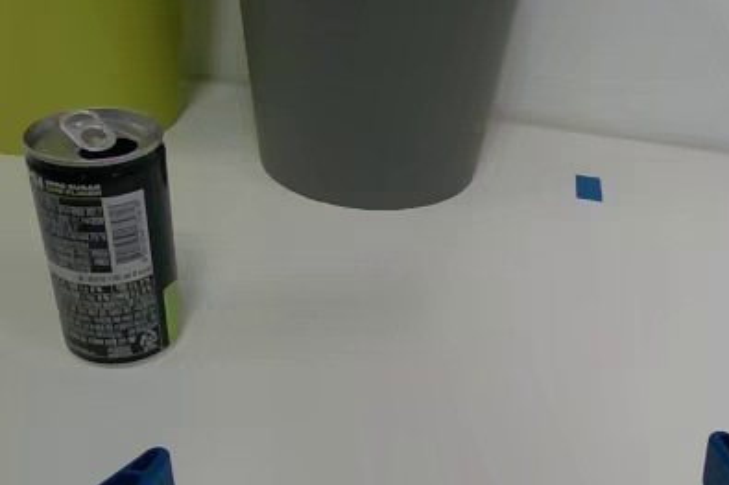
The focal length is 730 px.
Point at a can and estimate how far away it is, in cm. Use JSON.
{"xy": [100, 235], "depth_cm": 28.4}
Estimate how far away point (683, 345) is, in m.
0.386
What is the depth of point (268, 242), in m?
0.424
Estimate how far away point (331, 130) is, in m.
0.437
